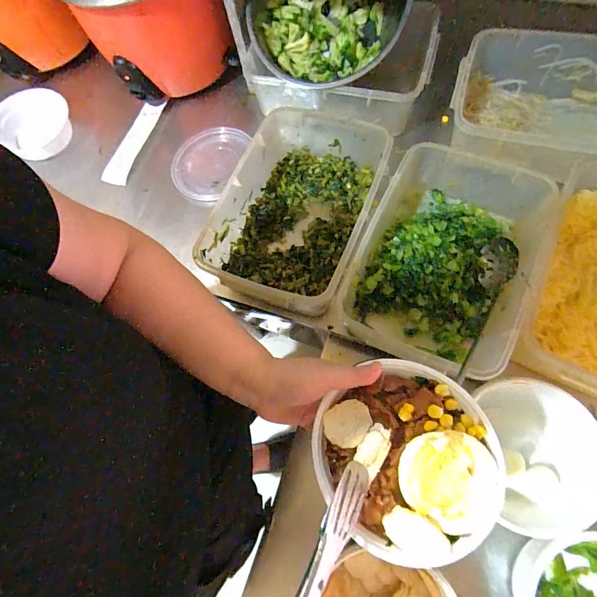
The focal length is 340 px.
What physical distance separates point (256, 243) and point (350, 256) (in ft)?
0.614

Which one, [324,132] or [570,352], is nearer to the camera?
[570,352]

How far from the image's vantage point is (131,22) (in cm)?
56.5

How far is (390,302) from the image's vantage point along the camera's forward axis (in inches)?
20.32

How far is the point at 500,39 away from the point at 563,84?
0.460ft

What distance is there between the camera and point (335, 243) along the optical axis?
548mm

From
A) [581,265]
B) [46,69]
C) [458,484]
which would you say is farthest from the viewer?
[46,69]

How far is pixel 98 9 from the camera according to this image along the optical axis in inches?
21.16

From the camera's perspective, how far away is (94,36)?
62.1cm

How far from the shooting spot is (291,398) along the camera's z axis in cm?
32.6

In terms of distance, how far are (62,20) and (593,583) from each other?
124.9 cm

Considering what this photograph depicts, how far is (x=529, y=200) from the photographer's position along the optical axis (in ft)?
1.686

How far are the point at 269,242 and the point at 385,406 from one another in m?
0.356

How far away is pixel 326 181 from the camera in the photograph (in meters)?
0.602

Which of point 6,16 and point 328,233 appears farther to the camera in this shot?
point 6,16

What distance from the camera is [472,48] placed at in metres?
0.571

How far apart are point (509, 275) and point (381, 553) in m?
0.376

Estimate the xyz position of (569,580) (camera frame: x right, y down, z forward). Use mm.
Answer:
(333, 346, 423)

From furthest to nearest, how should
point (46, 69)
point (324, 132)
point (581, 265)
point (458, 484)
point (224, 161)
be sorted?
point (46, 69)
point (224, 161)
point (324, 132)
point (581, 265)
point (458, 484)

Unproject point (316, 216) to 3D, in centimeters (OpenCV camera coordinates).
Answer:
(3.1, -14.1, 59.5)

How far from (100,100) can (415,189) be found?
688 mm

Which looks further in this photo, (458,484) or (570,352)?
(570,352)

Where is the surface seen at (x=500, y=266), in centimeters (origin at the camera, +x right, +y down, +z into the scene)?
(30.0, -4.8, 51.2)
